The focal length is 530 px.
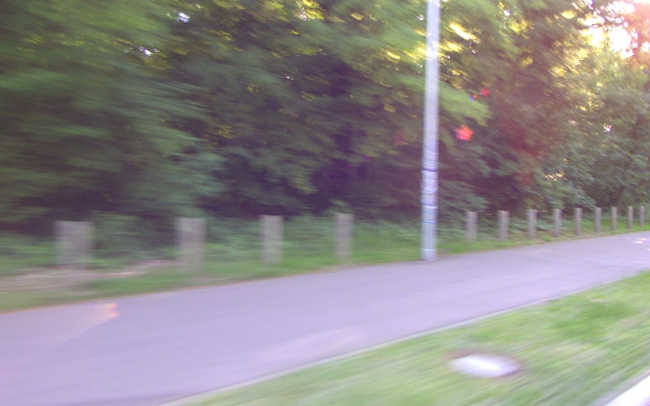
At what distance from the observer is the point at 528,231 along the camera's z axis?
57.1 feet

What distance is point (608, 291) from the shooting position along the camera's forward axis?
26.4 feet

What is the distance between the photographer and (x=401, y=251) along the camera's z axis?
1116 centimetres

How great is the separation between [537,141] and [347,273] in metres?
12.0

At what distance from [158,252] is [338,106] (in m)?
5.79

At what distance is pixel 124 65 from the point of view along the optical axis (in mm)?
7842

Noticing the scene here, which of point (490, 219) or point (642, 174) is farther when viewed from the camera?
point (642, 174)

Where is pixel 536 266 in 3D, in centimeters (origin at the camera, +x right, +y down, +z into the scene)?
(393, 115, 1020)

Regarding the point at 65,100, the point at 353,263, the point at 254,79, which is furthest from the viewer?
the point at 254,79

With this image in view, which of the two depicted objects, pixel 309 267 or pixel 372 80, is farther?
pixel 372 80

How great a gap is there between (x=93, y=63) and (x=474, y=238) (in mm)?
10229

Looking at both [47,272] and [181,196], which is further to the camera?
[181,196]

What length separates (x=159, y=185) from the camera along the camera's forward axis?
9.18 metres

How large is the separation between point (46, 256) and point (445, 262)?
689cm

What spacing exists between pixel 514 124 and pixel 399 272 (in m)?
11.5

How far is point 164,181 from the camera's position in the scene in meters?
9.46

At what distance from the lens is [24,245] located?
7591 millimetres

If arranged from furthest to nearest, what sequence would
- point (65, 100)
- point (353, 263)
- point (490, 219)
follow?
point (490, 219), point (353, 263), point (65, 100)

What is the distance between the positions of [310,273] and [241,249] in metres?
2.72

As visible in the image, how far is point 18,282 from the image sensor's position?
6.77 metres

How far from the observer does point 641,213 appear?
25.5 m

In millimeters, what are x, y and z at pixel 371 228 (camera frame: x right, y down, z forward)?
(1094, 586, 12670)

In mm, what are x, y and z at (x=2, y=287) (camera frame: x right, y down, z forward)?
(-4071, 1027, 6436)
